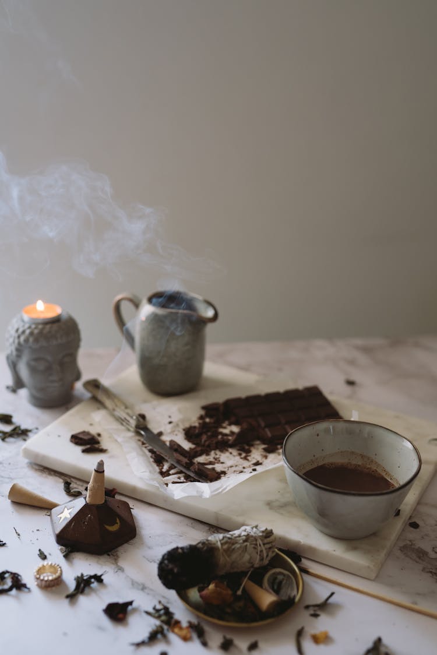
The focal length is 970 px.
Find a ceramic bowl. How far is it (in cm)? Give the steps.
Location: (356, 453)
Opposite edges: (284, 464), (412, 483)
Apparent size = √((412 − 284)² + (483 − 464)²) = 129 px
True size ≈ 11.1 cm
Depth = focal length × true size ÷ apparent size = 970 × 11.1 ÷ 129 = 83.5 cm
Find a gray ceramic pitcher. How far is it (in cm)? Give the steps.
Location: (168, 338)
Opposite edges: (158, 291), (178, 393)
Apparent size = √((178 − 158)² + (393 − 291)²) = 104 px
True size ≈ 10.9 cm
Depth = focal length × true size ÷ apparent size = 970 × 10.9 ÷ 104 = 101.7 cm
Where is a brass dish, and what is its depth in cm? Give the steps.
Location: (275, 561)
Opposite edges: (190, 611), (302, 580)
Apparent size = √((302 − 190)² + (611 − 580)²) = 116 px
True size ≈ 8.9 cm
Depth = focal length × true size ÷ apparent size = 970 × 8.9 ÷ 116 = 74.4 cm
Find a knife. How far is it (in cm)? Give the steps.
Location: (136, 423)
Opposite edges: (87, 380), (208, 481)
Apparent size = √((208 − 87)² + (481 − 380)²) = 158 px
True size ≈ 15.6 cm
Depth = focal length × true size ÷ apparent size = 970 × 15.6 ÷ 158 = 95.8 cm
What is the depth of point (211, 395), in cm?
102.6
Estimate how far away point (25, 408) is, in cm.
100.4
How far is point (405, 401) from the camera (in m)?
1.04
